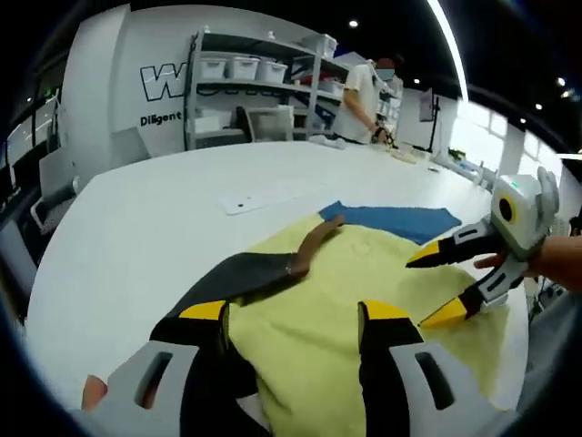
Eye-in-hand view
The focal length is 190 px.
Q1. In this picture, how far from the camera is pixel x=212, y=135? No need to be exact.
A1. 1.6 m

Q2. the flat blue cloth template near x=400, y=220 or pixel x=274, y=119 nearer to camera
A2. the flat blue cloth template near x=400, y=220

Q3. checking depth order, pixel x=408, y=95 or the wide white bench near x=155, y=209 nearer the camera?
A3. the wide white bench near x=155, y=209

Q4. In this picture, how far from the camera is pixel x=220, y=273? No need to be exact.
A4. 0.2 m

Q5. What's the depth to pixel x=181, y=96? No need to be exact.
A5. 1.6 m

Q6. Which of the two, pixel x=346, y=57 or pixel x=352, y=283, is further from the camera?
A6. pixel x=346, y=57

